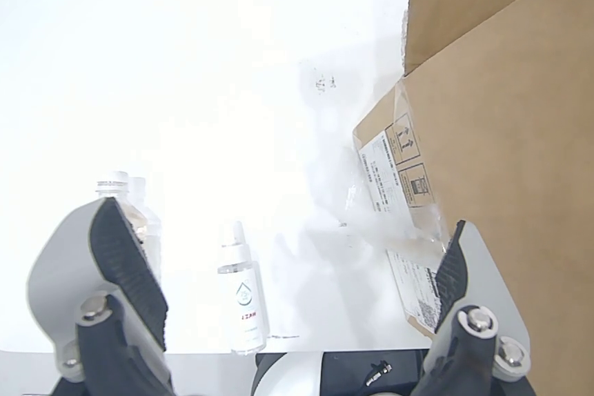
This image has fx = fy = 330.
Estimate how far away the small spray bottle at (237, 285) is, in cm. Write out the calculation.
True span ≈ 13.5 cm
Endpoints: (225, 225), (251, 353)
Span in the image = √((251 − 225)² + (353 − 225)²) = 131 px
Distance = focal length × true span / span in the image = 330 × 13.5 / 131 = 34.0 cm
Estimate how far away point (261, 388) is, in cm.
73.5
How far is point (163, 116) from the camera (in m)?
0.375
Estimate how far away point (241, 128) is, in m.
0.381
